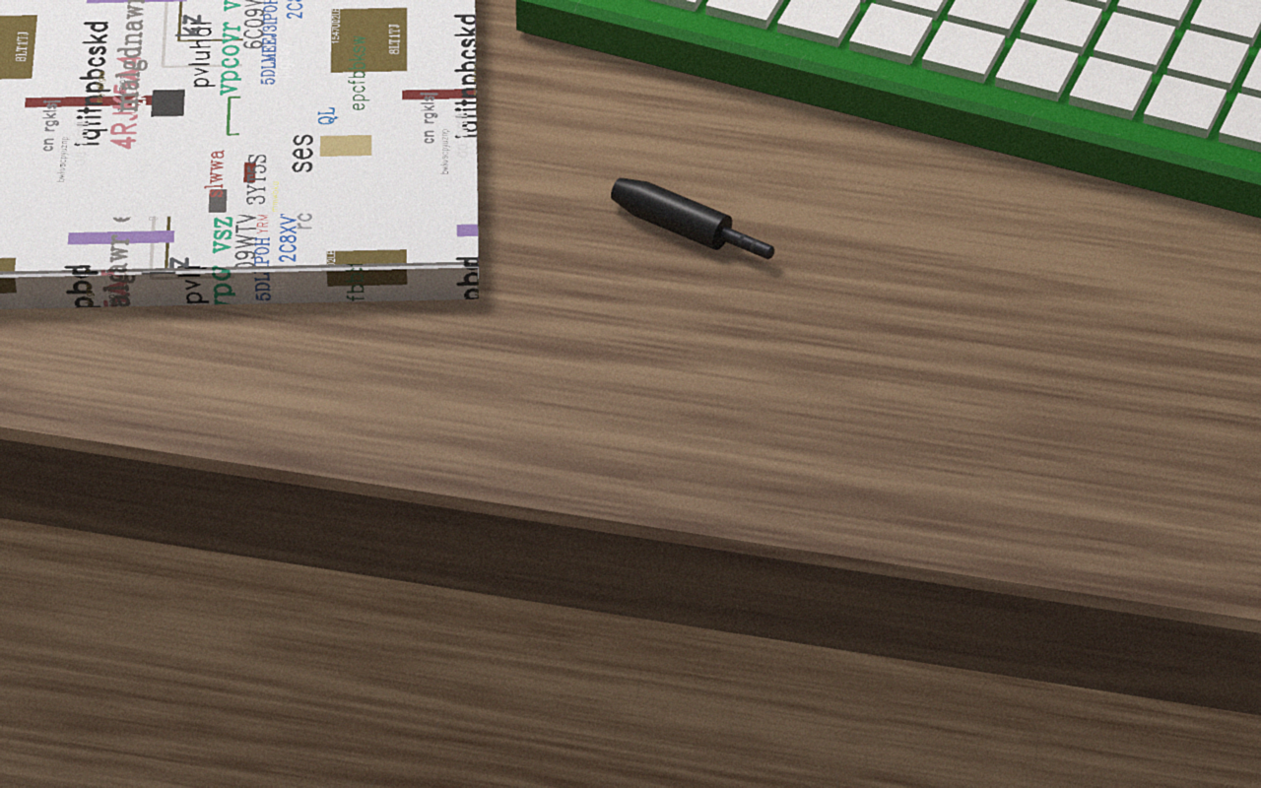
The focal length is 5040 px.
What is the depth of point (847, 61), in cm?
124.1
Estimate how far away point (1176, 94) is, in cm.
122.7
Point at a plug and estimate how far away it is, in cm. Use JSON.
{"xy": [684, 216], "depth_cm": 120.8}
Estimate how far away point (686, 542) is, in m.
1.14
